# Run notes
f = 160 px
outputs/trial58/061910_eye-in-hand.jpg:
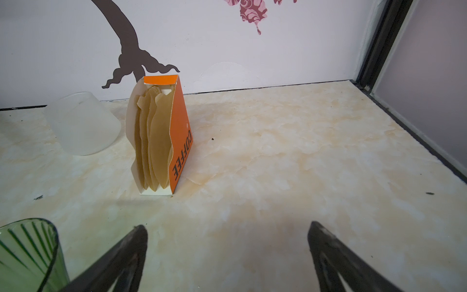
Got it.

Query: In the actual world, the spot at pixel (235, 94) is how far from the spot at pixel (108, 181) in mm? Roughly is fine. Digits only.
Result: 309
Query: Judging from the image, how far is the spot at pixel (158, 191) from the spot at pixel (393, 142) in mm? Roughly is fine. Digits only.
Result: 350
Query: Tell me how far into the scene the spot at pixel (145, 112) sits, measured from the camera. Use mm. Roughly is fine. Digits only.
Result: 217
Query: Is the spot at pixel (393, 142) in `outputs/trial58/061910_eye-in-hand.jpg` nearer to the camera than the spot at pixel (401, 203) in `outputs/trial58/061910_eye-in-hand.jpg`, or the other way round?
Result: spot at pixel (401, 203) in `outputs/trial58/061910_eye-in-hand.jpg`
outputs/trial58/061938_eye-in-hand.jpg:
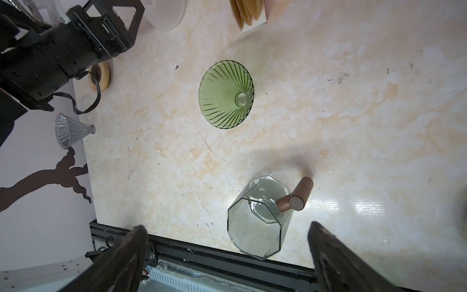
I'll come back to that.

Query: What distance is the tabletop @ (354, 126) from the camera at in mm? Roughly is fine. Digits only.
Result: 242
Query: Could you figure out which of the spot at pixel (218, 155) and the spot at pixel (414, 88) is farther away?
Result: spot at pixel (218, 155)
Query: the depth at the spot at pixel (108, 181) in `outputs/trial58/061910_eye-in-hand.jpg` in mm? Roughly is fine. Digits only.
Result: 258
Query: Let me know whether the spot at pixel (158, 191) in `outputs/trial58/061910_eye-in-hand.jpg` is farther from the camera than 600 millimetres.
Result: No
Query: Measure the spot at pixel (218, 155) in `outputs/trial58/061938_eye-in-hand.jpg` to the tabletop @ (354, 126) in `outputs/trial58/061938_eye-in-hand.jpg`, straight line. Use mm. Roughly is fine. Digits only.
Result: 245
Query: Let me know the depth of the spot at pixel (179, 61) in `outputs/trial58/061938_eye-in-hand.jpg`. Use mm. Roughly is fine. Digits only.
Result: 385
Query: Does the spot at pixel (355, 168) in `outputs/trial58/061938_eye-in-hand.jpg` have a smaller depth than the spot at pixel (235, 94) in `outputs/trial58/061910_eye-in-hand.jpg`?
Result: Yes
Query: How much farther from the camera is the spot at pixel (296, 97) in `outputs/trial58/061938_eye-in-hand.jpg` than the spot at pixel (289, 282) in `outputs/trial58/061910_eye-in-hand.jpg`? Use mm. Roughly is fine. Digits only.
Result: 130
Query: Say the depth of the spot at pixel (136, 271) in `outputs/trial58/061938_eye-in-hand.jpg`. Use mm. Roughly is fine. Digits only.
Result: 84
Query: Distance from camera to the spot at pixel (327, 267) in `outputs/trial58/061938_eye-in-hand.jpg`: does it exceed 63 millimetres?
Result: Yes
